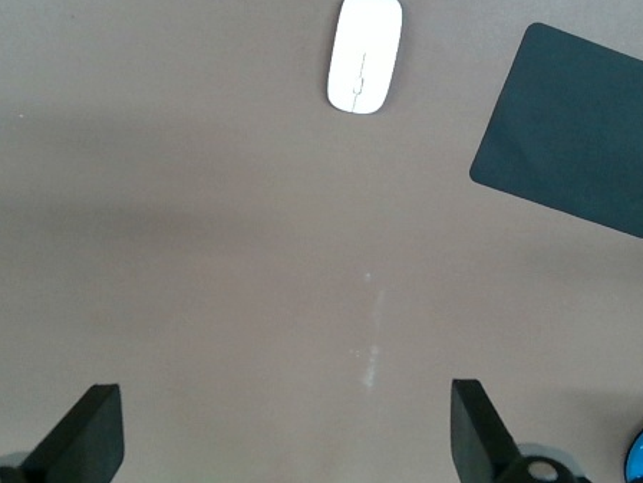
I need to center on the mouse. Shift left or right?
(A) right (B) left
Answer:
A
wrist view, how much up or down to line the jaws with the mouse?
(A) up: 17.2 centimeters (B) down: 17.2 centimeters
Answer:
A
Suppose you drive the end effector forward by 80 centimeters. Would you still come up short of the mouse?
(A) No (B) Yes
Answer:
A
